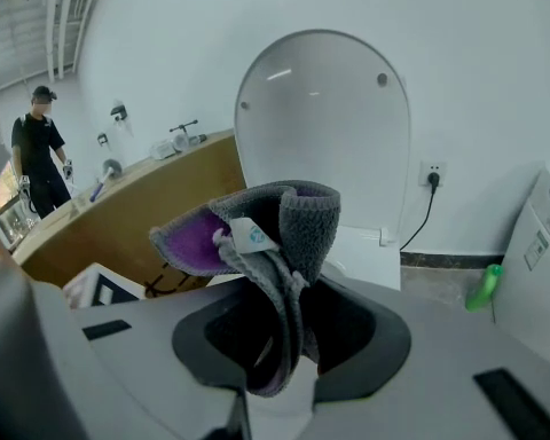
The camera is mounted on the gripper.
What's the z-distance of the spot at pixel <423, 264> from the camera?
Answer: about 58.1 cm
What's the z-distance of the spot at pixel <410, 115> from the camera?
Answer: about 18.0 cm
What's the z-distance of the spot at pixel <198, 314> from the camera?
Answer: about 6.8 cm
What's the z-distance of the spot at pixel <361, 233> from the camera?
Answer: about 34.7 cm
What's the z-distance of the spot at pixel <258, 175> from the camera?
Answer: about 39.9 cm
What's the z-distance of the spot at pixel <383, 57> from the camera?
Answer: about 15.6 cm
